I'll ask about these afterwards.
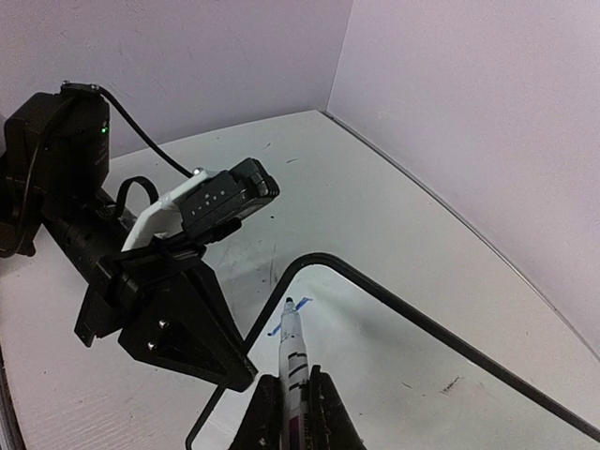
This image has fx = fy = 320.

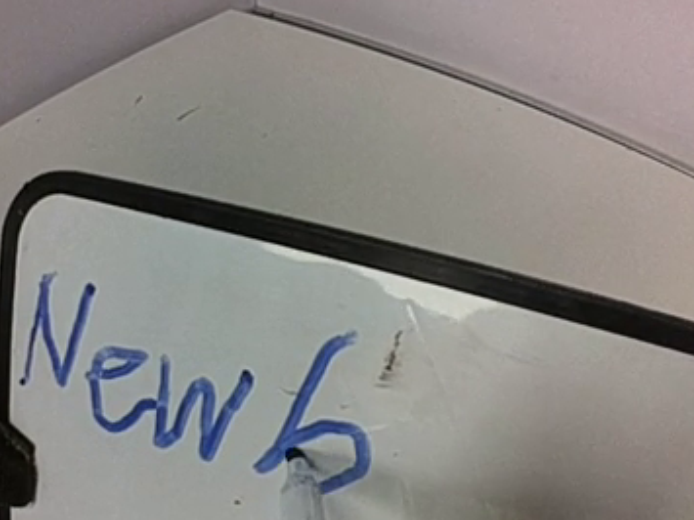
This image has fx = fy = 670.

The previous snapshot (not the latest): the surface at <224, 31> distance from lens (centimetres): 49.8
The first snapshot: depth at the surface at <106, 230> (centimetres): 18.7
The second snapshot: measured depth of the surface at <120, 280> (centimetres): 14.7
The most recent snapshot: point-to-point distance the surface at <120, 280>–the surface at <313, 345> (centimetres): 4.8
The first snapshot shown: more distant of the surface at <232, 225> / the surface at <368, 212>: surface at <368, 212>
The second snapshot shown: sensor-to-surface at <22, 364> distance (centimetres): 16.2
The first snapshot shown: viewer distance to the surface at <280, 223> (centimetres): 45.9
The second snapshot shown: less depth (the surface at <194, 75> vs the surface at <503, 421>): surface at <503, 421>
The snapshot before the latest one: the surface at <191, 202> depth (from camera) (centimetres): 16.8
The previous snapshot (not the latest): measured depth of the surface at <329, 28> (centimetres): 62.4
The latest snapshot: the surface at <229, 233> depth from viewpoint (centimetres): 13.7
